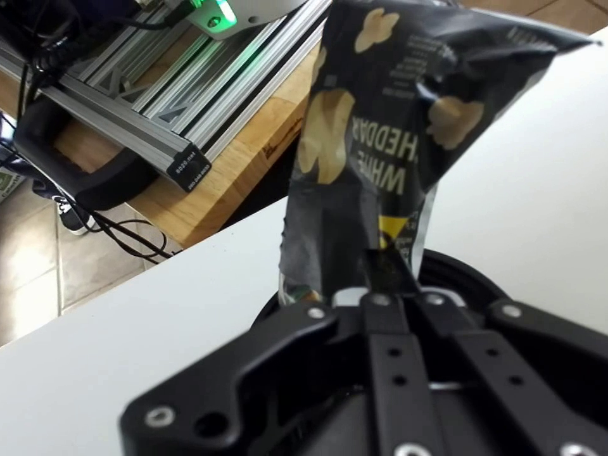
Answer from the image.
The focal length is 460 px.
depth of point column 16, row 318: 145.1cm
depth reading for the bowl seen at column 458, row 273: 27.6cm
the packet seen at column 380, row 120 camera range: 15.9cm
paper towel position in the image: no paper towel in this image
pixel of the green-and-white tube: no green-and-white tube in this image
